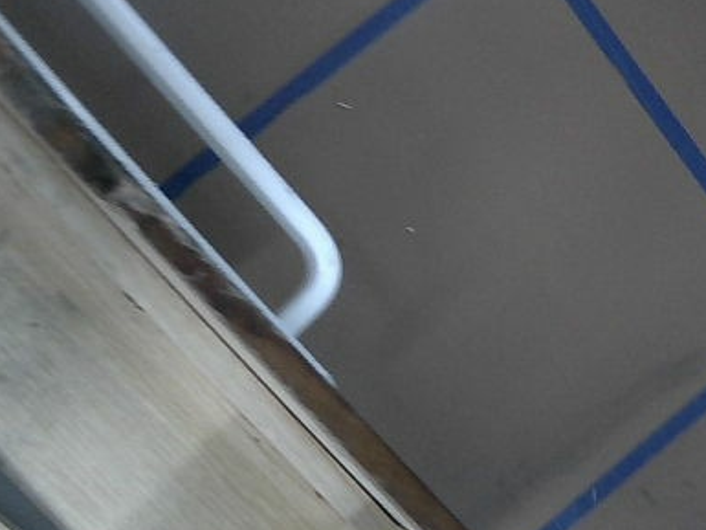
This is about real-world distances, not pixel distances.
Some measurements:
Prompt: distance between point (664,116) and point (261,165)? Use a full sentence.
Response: The estimated distance from point (261,165) to point (664,116) is 24 centimeters.

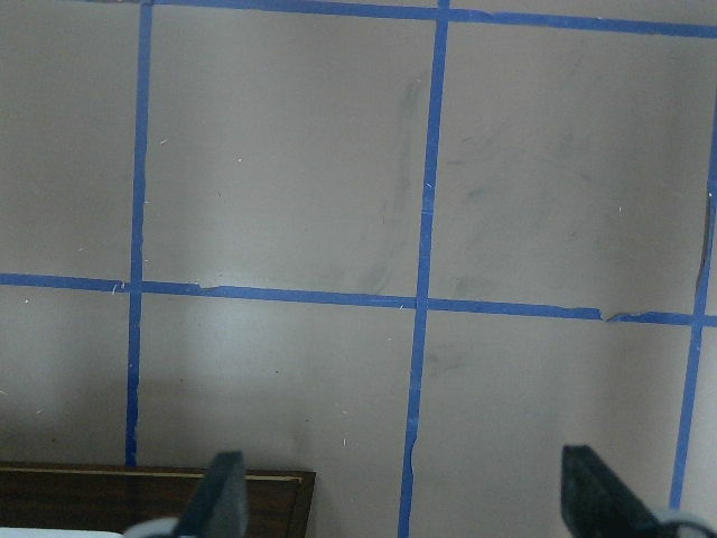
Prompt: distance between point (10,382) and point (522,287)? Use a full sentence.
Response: The estimated distance from point (522,287) to point (10,382) is 45 centimeters.

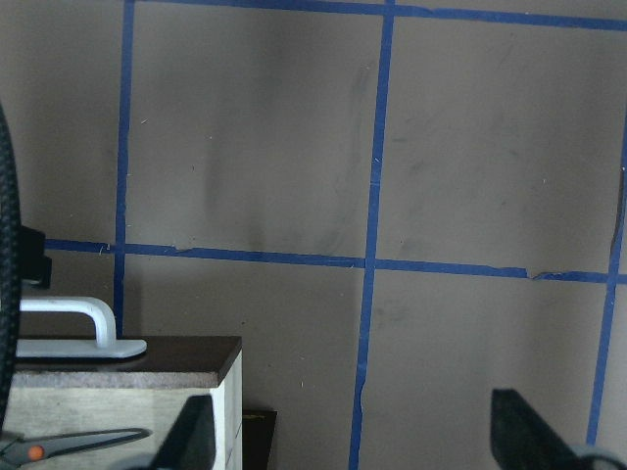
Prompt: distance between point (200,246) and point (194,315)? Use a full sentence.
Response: The estimated distance from point (194,315) to point (200,246) is 7 centimeters.

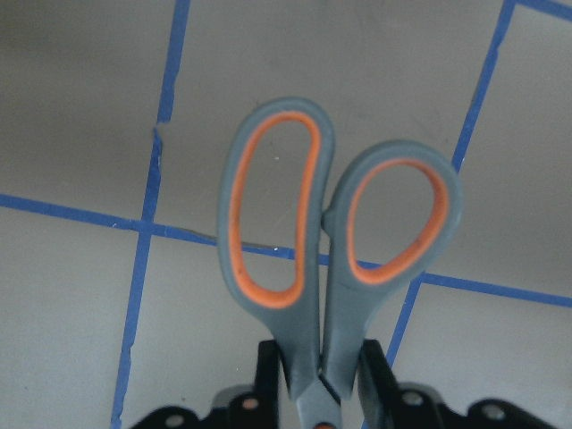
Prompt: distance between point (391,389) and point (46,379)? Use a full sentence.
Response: The estimated distance from point (46,379) to point (391,389) is 35 centimeters.

